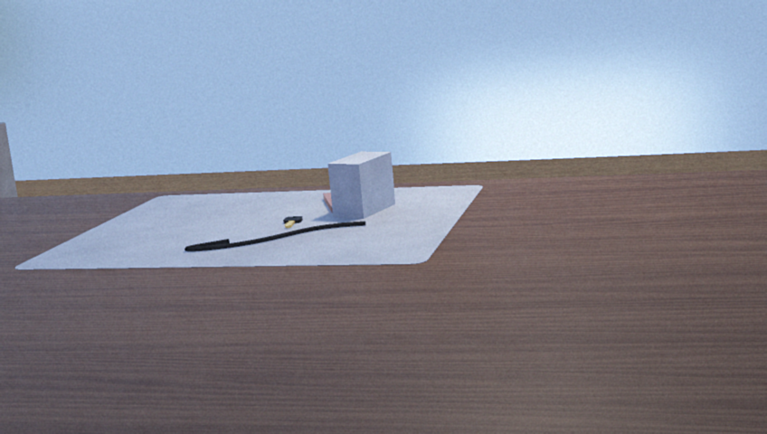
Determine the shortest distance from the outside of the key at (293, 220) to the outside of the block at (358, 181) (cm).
~3.1 cm
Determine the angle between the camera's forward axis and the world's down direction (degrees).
~77 deg
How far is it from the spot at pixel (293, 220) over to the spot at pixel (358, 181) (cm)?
~7.9 cm
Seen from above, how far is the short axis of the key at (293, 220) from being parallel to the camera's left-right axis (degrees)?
~8 deg
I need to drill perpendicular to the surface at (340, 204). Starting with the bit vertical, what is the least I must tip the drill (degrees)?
~90 deg
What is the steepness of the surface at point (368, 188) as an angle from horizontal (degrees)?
~90 deg
